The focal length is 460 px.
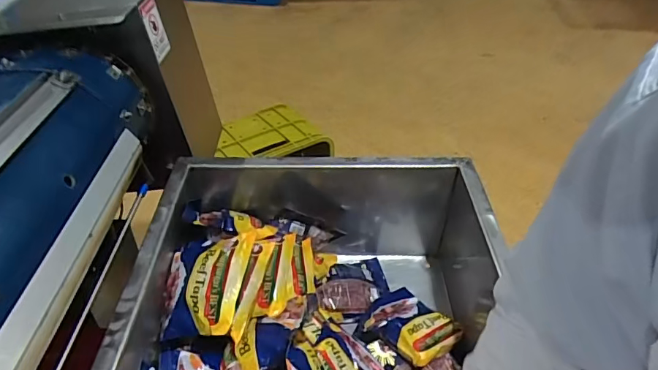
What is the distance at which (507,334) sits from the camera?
13.15 inches

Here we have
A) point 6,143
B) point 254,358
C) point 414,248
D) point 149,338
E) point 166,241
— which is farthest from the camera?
point 414,248

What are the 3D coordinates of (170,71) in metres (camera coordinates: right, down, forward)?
(-0.311, -0.223, 0.904)

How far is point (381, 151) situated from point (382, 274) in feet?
5.126

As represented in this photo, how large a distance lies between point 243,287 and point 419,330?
0.294 metres

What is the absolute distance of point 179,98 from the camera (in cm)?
98.1

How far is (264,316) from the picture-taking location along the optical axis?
2.121 feet

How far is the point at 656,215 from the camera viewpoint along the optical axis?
0.178m

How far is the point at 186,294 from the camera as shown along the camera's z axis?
0.619m

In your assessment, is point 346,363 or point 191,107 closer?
point 346,363

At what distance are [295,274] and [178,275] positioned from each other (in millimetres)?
173

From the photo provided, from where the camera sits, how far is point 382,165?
0.792 metres

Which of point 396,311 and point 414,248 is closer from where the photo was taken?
point 396,311

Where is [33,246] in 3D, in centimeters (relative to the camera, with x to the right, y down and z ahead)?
(-29.6, 6.2, 46.1)

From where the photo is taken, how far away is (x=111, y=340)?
528 mm

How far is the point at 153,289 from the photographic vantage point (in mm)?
650

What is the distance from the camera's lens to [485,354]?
33.7cm

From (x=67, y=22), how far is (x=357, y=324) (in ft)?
2.133

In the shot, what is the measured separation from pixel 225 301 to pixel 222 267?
51mm

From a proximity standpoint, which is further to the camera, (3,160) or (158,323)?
(158,323)

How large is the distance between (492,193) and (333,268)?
1.363 meters

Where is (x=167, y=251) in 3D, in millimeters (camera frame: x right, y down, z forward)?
(-252, 103, 718)

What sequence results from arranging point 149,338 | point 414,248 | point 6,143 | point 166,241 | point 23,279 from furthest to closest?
point 414,248 > point 166,241 > point 149,338 > point 6,143 > point 23,279
